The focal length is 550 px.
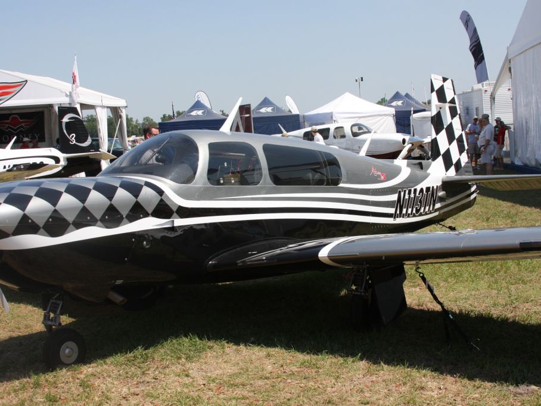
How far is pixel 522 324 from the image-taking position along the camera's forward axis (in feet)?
15.5

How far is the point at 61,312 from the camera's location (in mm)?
4276

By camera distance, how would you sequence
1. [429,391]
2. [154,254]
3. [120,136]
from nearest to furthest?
[429,391], [154,254], [120,136]

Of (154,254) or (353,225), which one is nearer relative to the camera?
(154,254)

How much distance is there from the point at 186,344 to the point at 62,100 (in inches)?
617

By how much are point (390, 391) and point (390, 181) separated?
9.92 feet

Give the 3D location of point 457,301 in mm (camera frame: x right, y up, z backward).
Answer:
(1879, -986, -5480)

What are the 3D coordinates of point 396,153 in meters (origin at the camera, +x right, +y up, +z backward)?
(4.56, 1.79, -19.78)

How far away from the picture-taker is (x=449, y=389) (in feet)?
11.9

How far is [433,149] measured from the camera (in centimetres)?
769

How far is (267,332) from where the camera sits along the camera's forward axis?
193 inches

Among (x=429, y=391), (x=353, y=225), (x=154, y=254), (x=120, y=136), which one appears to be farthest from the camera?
(x=120, y=136)

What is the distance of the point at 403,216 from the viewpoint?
641 cm

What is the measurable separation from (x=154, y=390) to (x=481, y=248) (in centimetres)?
245

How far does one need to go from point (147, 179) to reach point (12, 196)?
1.04 meters

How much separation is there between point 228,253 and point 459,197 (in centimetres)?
385

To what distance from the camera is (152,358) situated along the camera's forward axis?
4.38m

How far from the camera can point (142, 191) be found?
430 cm

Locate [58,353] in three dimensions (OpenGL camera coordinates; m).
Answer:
(-1.63, -1.15, -4.23)

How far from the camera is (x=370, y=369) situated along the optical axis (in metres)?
4.02

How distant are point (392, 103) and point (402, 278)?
2924cm

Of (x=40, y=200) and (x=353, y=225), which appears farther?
(x=353, y=225)

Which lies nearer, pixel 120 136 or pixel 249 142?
pixel 249 142
